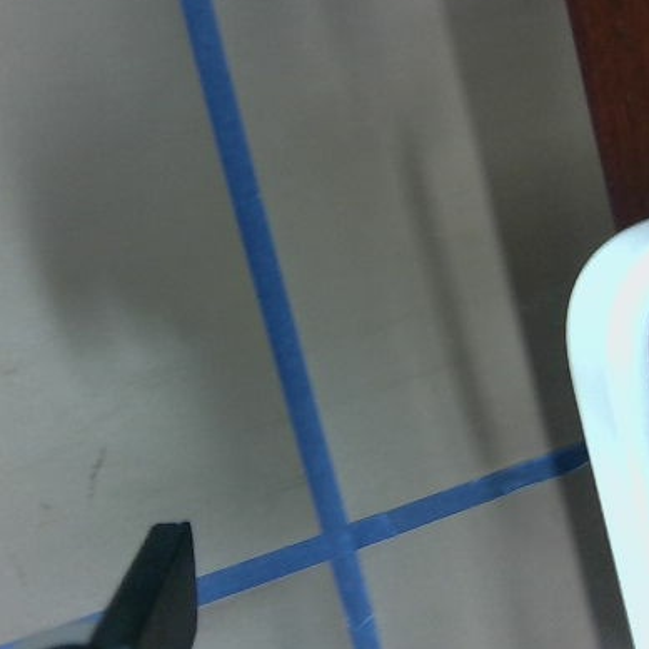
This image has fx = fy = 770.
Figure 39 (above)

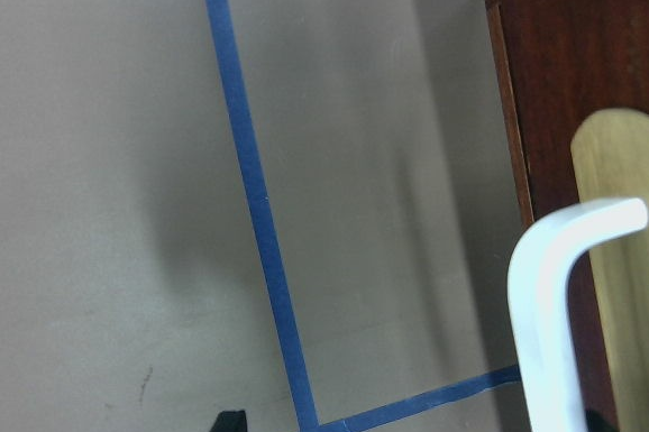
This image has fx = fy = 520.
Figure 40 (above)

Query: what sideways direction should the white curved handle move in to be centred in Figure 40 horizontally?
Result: left
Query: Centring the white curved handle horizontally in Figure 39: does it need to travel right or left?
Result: left
